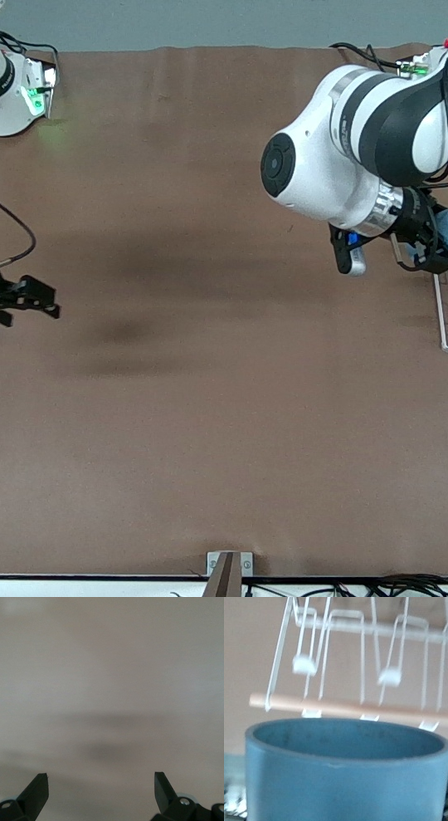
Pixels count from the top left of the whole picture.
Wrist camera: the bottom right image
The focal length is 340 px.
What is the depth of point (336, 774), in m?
0.091
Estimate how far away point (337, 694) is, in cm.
66.2
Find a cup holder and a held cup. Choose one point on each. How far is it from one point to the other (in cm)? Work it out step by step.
Cup holder: at (382, 629), depth: about 48.6 cm
Held cup: at (345, 813), depth: about 9.4 cm
Offset in the image plane: about 14.8 cm
Depth offset = 48.6 - 9.4 = 39.2 cm
Total distance = sqrt(offset in the image plane^2 + depth offset^2) = sqrt(14.8^2 + 39.2^2) = 41.9 cm
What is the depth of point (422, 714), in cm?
34.3
